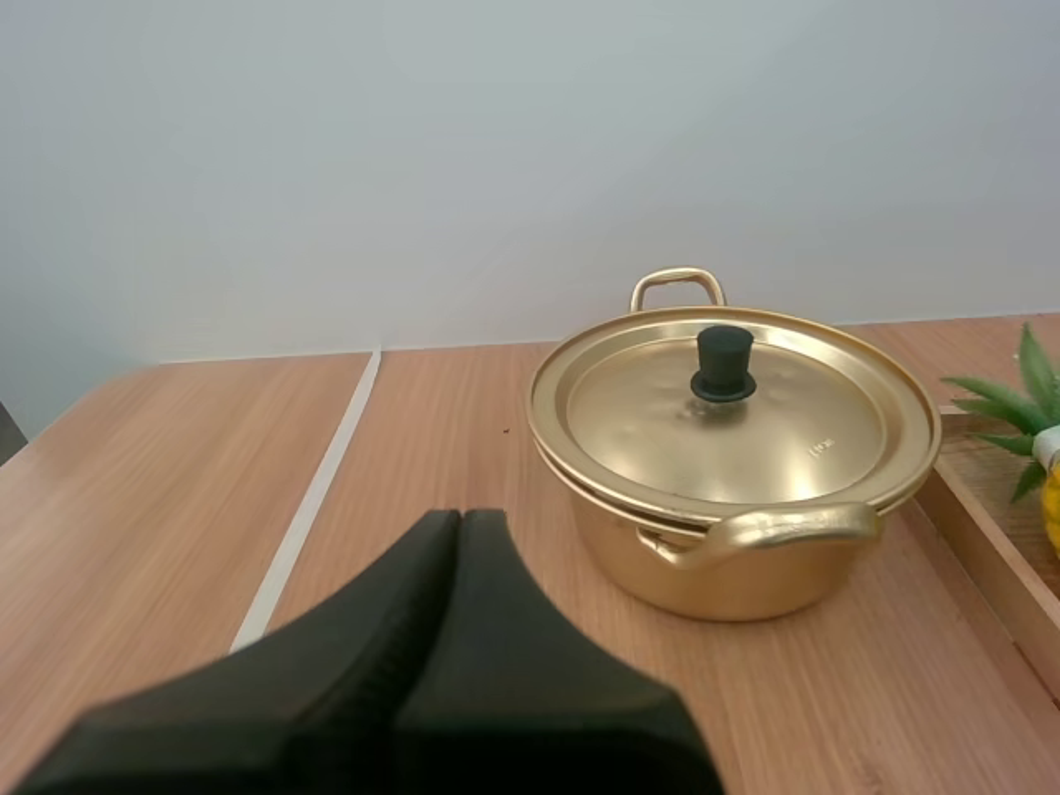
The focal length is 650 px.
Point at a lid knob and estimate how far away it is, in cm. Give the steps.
Location: (722, 380)
Edges: (723, 325), (723, 401)
Apparent size = 401 - 325 = 76 px
Physical size ≈ 3.2 cm
Depth = focal length × physical size / apparent size = 650 × 3.2 / 76 = 27.4 cm
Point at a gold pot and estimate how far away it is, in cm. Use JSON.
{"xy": [734, 448], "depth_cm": 24.9}
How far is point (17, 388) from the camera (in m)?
0.53
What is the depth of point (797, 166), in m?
0.42
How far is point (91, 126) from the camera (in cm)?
41.7
